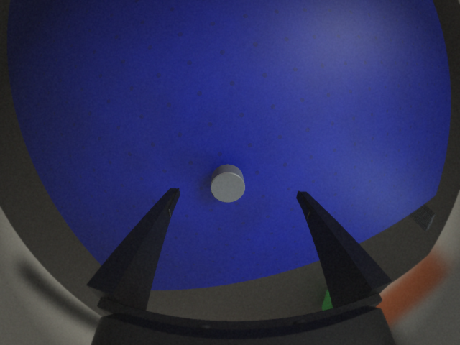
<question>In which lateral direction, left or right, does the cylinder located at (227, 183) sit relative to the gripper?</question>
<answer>Left, no doubt.</answer>
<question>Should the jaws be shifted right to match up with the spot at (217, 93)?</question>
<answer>No.</answer>
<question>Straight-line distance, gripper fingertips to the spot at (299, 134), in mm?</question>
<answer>My estimate: 84mm.</answer>
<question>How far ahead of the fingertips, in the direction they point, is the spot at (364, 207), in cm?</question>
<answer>Approx. 3.8cm.</answer>
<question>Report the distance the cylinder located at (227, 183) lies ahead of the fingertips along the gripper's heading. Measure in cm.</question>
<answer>Still 1.1cm.</answer>
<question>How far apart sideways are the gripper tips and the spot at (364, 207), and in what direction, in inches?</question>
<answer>7.6in right to line up with the spot at (364, 207).</answer>
